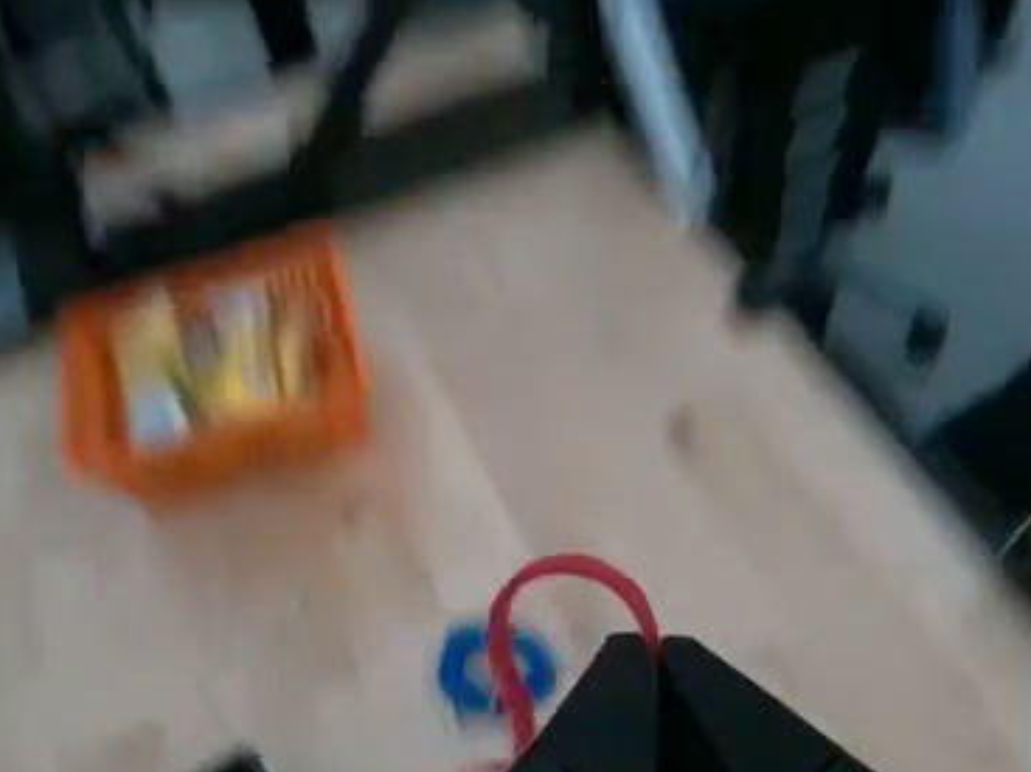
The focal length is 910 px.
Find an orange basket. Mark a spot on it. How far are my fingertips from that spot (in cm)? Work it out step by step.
Where the fingertips would meet: at (647, 667), depth ~ 11.0 cm
Orange basket: at (290, 262), depth ~ 55.2 cm
Ahead = object depth - fingertip depth = 55.2 - 11.0 = 44.2 cm
Right of the fingertips ~ -17.6 cm
Down from the fingertips ~ -16.9 cm
Total distance = sqrt(ahead**2 + right**2 + down**2) = sqrt(44.2**2 + (-17.6)**2 + (-16.9)**2) = 50.5 cm
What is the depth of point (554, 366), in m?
0.546
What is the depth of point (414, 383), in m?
0.551
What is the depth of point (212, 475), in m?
0.498
